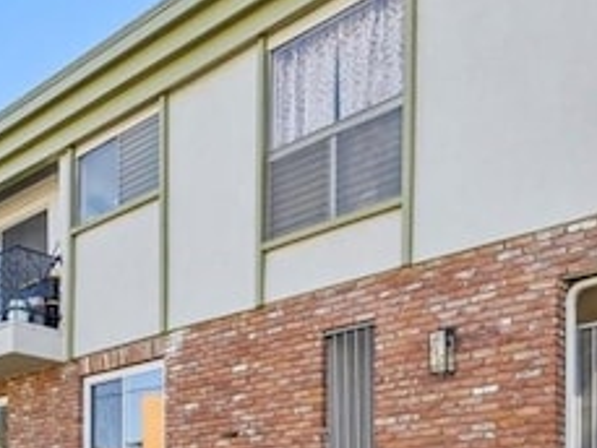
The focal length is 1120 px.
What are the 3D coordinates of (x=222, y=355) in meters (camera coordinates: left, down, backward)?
(0.73, 1.26, -10.71)

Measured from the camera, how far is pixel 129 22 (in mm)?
12154

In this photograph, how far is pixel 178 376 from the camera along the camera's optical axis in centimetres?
1117

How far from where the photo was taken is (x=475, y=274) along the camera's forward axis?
337 inches

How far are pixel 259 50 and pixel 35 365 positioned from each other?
199 inches

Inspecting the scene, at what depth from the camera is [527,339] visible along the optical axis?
26.6ft

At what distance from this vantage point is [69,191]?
1340 cm

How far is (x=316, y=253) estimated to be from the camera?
9900mm

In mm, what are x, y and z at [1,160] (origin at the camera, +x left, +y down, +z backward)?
(3995, -861, -14647)

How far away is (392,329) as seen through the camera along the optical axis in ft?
29.9

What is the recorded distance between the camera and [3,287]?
45.6 feet

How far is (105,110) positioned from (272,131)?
297cm

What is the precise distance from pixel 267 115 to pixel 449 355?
3.23 m

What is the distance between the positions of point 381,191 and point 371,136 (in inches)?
20.2

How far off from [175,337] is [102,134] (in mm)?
2971

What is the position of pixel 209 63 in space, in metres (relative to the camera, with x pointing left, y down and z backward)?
(0.91, -1.63, -11.32)

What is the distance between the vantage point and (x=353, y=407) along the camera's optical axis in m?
9.48

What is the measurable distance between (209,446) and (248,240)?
201 centimetres

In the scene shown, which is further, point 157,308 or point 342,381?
point 157,308
